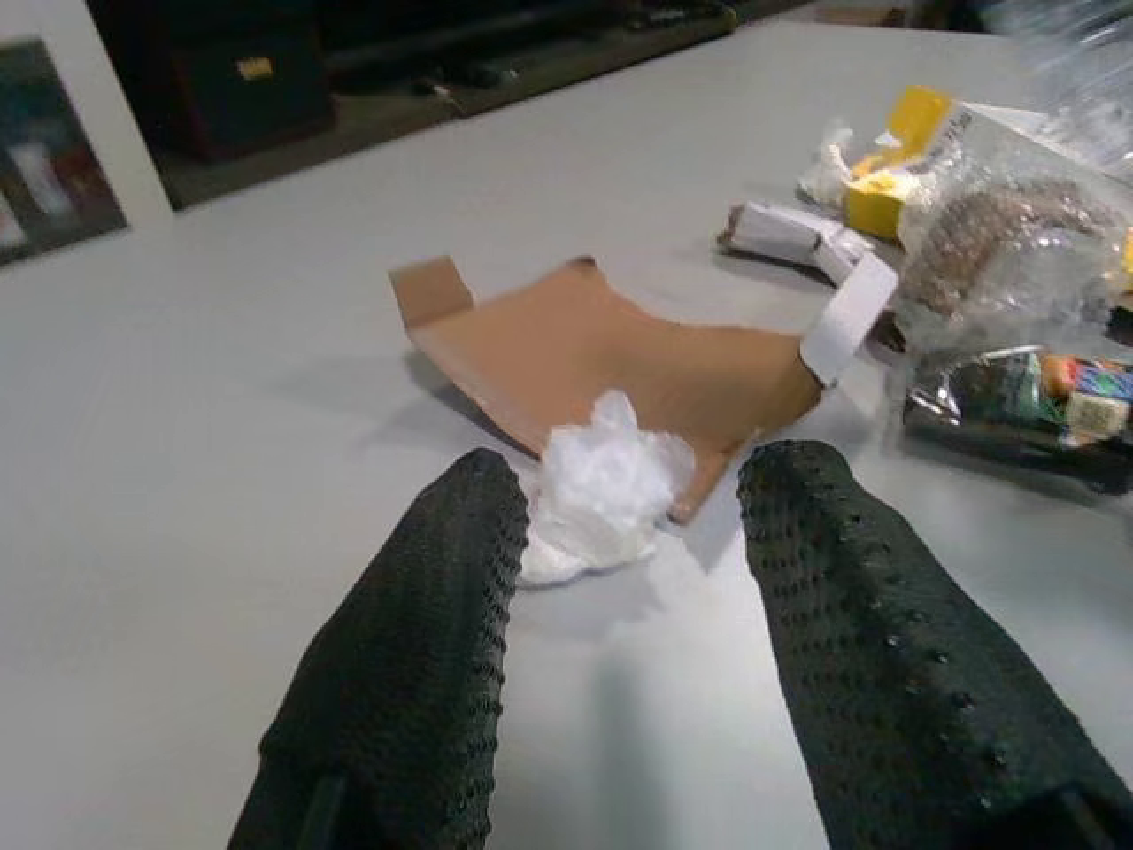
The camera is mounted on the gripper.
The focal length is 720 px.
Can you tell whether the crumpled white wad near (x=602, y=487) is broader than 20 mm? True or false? True
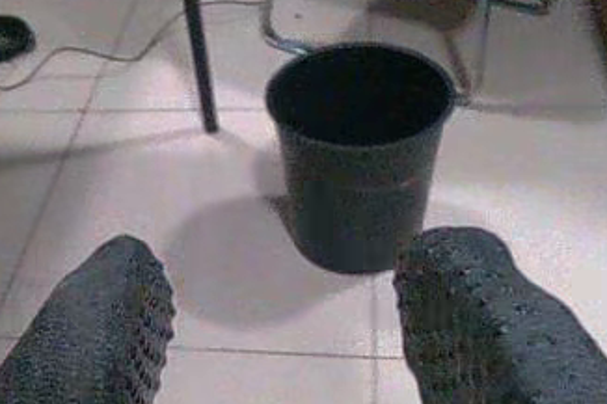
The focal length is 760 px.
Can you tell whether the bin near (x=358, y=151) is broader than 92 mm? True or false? True
